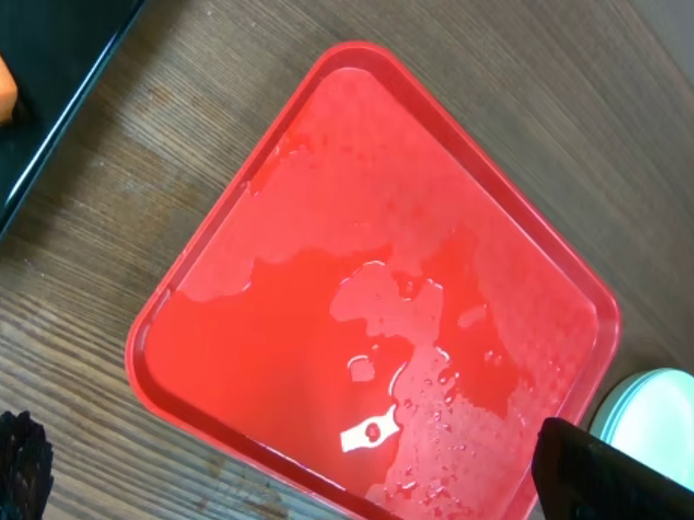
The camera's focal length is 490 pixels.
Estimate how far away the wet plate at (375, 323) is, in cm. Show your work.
Real span ≈ 29.7 cm
Opposite edges: (289, 481), (500, 173)
Span in the image = √((500 − 289)² + (481 − 173)²) = 373 px
Distance = focal length × real span ÷ span in the image = 490 × 29.7 ÷ 373 = 39.0 cm
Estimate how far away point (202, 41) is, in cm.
31.5
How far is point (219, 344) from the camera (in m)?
0.337
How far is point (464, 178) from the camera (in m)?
0.402
